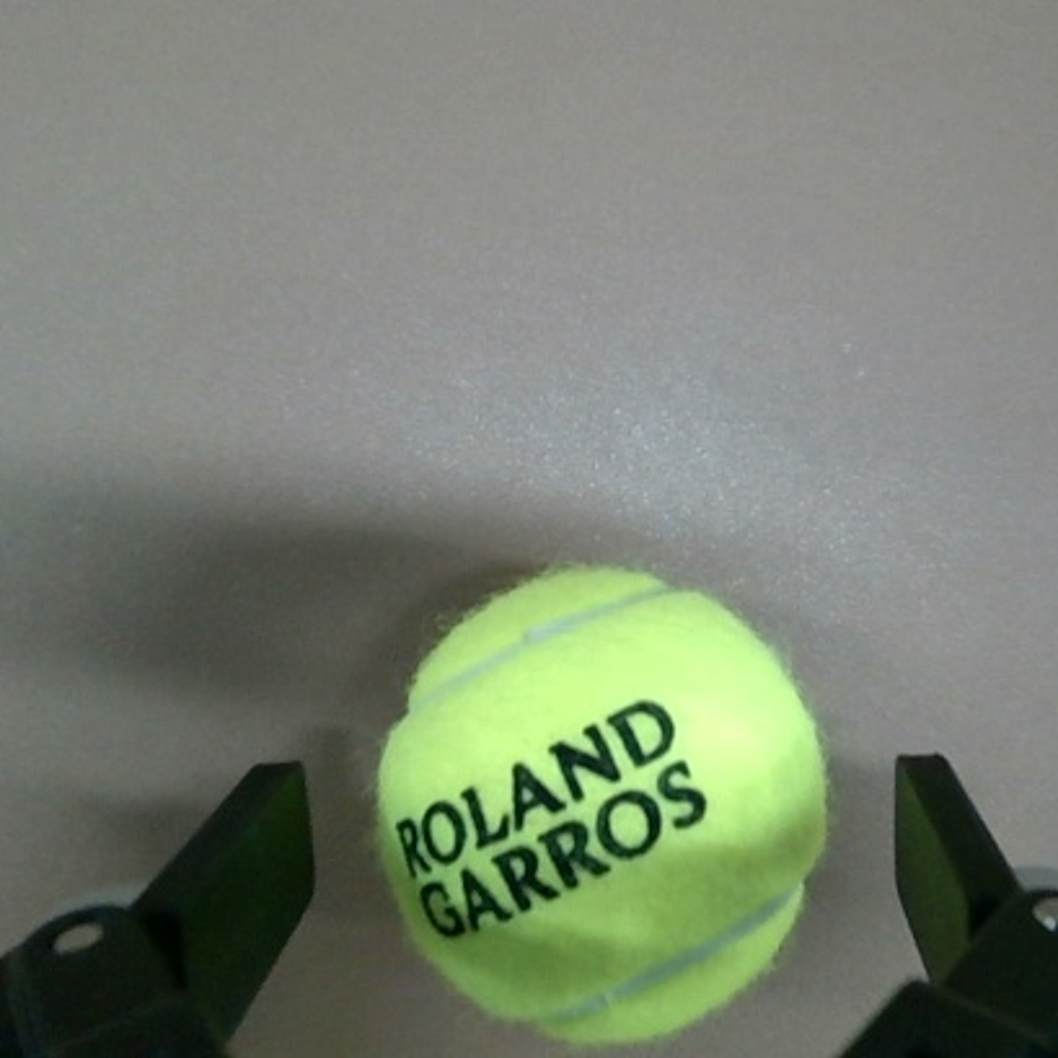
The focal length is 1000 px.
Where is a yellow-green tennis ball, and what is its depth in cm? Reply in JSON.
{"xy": [604, 766], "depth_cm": 12.9}
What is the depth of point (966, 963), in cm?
10.3
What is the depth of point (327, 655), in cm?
17.8
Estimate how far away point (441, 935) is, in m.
0.133
